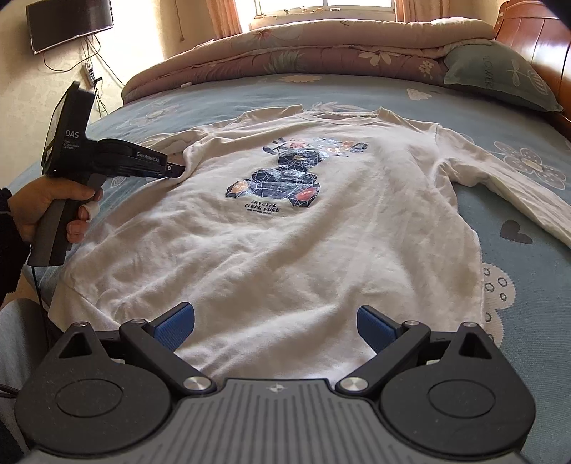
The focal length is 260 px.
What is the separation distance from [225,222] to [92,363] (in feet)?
0.673

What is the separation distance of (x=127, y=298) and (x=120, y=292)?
0.016m

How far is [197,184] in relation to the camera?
31.0 cm

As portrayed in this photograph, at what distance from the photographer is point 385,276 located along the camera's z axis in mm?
181

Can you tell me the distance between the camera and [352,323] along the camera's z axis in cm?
16.1

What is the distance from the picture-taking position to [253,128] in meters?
0.435

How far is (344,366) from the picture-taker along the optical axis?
0.470ft

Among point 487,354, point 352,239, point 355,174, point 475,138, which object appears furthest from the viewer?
point 475,138

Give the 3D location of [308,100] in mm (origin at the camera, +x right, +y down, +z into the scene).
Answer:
(73, -329, 538)

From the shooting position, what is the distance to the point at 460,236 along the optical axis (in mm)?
168

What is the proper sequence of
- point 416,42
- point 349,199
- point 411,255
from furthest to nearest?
point 416,42 > point 349,199 > point 411,255

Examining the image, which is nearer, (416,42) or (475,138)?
(475,138)

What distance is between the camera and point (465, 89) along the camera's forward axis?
0.556 m

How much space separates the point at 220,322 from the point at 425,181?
21.5 cm

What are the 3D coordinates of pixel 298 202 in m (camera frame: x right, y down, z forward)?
(0.021, -0.041, 0.252)

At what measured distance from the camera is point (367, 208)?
0.237 m

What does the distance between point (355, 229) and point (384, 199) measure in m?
0.054

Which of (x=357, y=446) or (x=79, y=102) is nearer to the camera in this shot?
(x=357, y=446)

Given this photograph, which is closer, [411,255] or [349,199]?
[411,255]

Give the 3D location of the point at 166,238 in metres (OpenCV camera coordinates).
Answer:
(-0.109, -0.007, 0.247)

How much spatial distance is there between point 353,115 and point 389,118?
0.220ft

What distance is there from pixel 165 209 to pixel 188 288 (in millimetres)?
128

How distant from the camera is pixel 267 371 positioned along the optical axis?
5.75 inches
